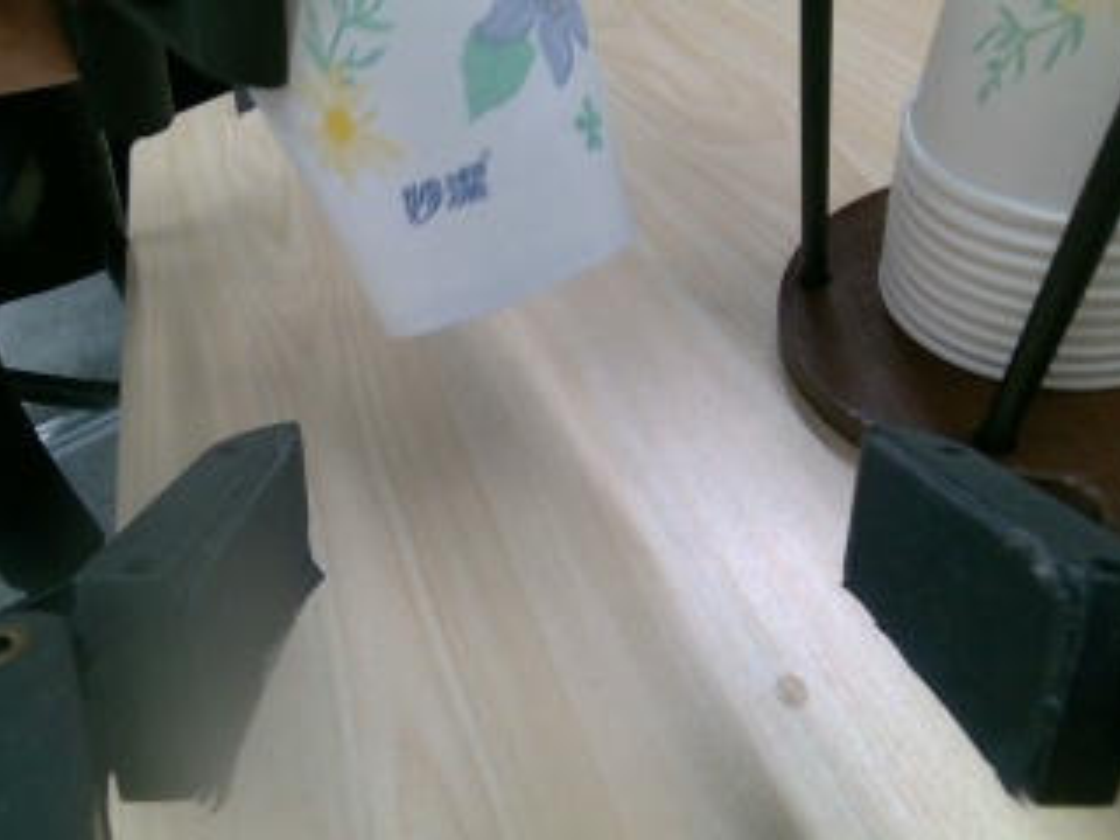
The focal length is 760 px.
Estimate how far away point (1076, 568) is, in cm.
6.5
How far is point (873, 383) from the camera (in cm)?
18.1
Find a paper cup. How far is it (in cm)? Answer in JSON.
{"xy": [435, 113], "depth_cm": 12.0}
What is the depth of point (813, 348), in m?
0.19
